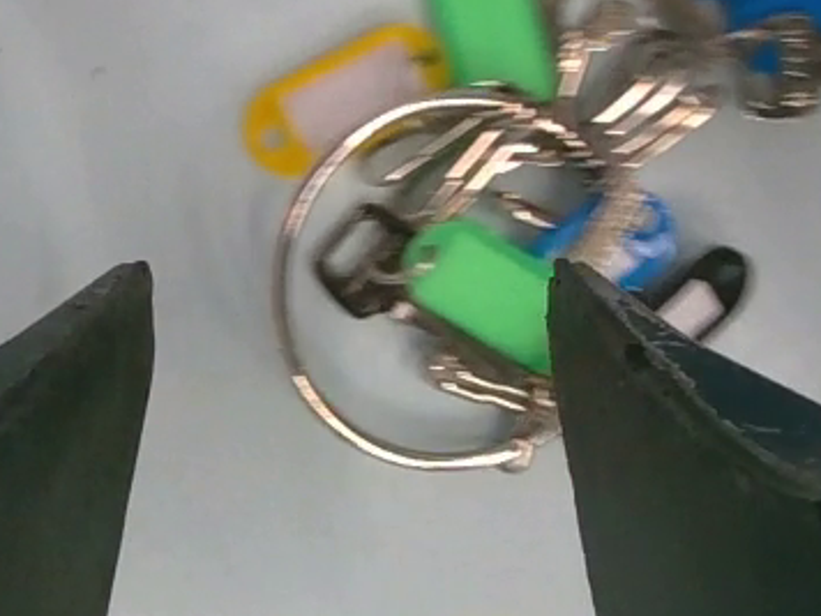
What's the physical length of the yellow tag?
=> About 4.9 centimetres
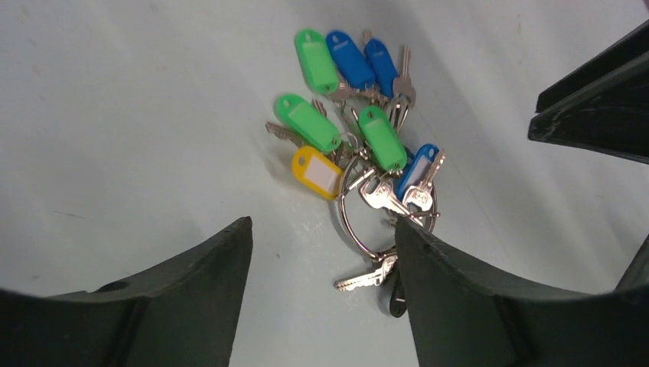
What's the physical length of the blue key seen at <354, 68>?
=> About 4.8 centimetres
